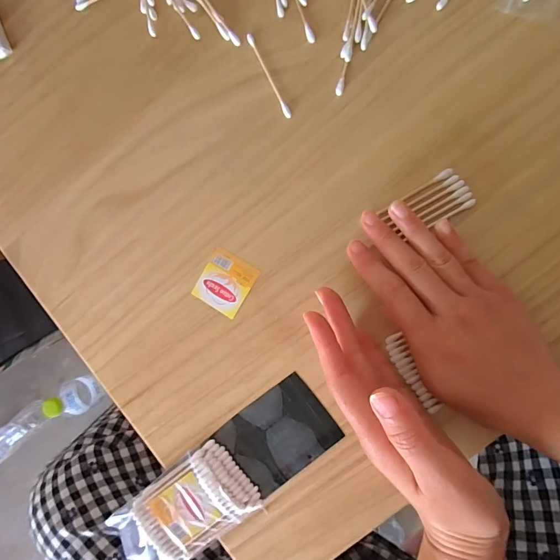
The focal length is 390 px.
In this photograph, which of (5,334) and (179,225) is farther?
(5,334)

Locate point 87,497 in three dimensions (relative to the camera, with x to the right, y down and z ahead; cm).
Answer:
(-16.8, 18.9, 33.9)

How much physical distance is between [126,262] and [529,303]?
0.300 metres

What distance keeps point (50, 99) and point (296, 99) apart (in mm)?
202

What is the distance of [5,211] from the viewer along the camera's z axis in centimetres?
32.5

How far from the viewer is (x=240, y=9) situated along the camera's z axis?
293 mm

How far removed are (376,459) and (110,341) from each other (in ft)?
0.727

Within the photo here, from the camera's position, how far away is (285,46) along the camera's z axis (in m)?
0.291

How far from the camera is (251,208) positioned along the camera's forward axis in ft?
0.970

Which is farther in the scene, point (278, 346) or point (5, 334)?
point (5, 334)

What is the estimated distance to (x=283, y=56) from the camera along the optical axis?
0.954 feet

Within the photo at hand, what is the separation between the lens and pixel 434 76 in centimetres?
27.9

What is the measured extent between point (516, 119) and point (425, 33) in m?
0.089

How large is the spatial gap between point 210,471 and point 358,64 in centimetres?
31.9

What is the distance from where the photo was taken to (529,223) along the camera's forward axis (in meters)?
0.270

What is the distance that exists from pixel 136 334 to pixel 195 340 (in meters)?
0.051

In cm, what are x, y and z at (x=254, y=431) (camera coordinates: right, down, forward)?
(-1.9, 11.5, 29.6)

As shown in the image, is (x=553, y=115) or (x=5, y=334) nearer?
(x=553, y=115)

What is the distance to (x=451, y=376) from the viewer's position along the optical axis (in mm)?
239

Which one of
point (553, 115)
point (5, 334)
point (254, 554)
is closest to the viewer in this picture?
point (553, 115)

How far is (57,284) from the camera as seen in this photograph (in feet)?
1.048

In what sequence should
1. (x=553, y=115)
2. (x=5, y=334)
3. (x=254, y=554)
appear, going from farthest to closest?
(x=5, y=334)
(x=254, y=554)
(x=553, y=115)

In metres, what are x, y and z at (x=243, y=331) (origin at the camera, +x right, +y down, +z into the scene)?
(-0.028, 0.040, 0.298)
